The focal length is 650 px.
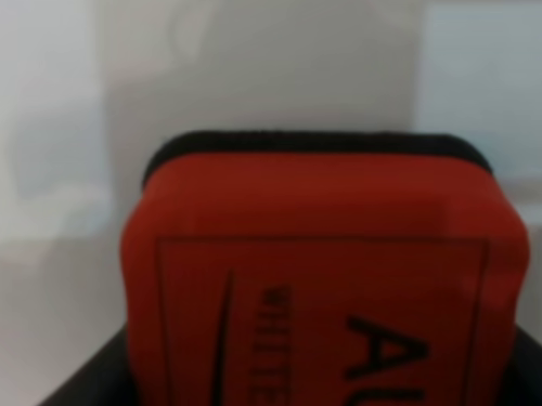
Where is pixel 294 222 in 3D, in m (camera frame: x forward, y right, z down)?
(0.089, 0.003, 0.003)

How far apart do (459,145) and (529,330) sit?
0.146ft

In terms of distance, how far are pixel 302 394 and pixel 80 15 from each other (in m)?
0.066

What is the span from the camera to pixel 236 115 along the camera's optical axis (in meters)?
0.107

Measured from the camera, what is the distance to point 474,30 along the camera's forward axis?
0.101m

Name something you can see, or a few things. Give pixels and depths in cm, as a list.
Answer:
- eraser [322,324]: 9.3 cm

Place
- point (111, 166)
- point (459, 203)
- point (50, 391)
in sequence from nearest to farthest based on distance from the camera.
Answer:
point (459, 203), point (111, 166), point (50, 391)

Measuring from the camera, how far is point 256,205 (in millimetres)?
89

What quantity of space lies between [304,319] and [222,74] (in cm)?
4.1

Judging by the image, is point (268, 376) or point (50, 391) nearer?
point (268, 376)

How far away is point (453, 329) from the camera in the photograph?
9.3 centimetres

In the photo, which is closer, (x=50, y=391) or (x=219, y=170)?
(x=219, y=170)

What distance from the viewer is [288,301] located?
0.302 feet

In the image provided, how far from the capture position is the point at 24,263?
0.121 metres

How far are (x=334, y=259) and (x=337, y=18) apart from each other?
0.038 m

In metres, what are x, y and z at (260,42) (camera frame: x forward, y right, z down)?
(0.102, -0.002, -0.025)

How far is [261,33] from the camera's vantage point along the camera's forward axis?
0.101 m

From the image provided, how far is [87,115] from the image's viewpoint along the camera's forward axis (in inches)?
4.23
